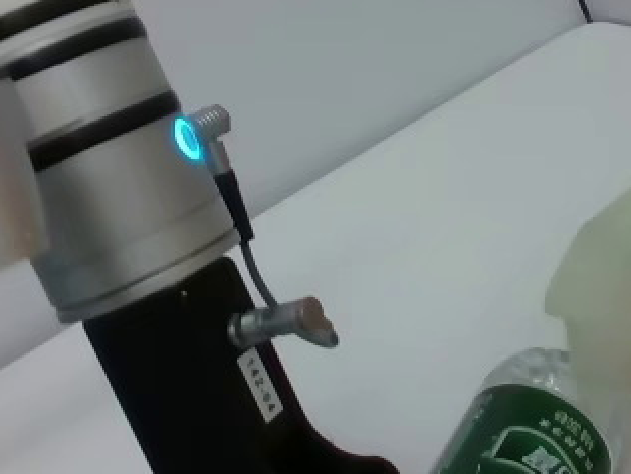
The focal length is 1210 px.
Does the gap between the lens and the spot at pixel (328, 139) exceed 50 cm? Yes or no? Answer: yes
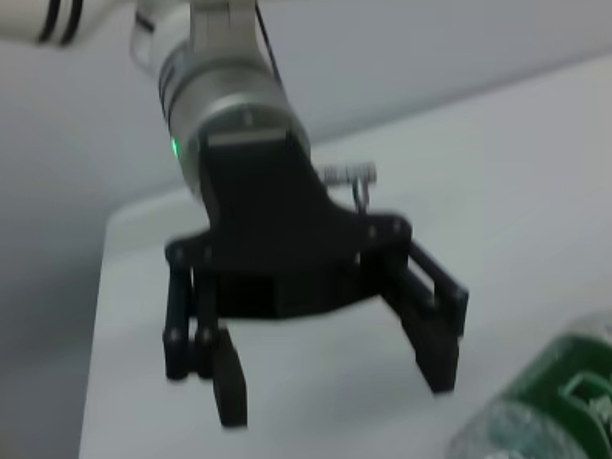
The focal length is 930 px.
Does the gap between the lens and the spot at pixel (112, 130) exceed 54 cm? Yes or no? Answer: yes
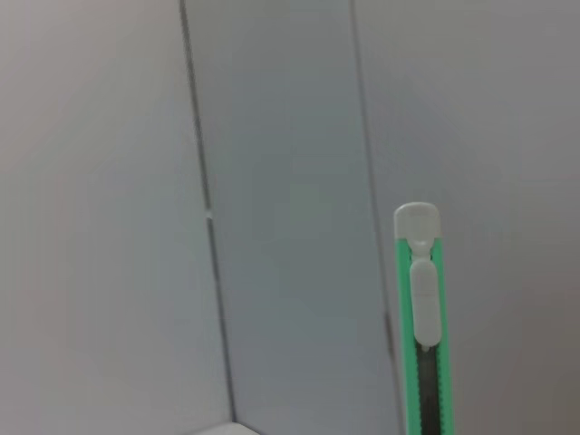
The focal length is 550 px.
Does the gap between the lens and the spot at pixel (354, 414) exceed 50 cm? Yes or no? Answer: yes
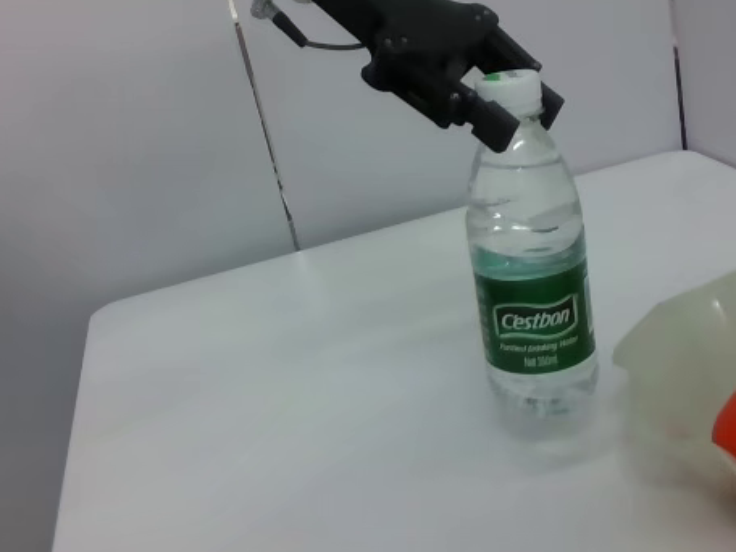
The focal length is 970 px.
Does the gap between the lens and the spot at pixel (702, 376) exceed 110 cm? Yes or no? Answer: no
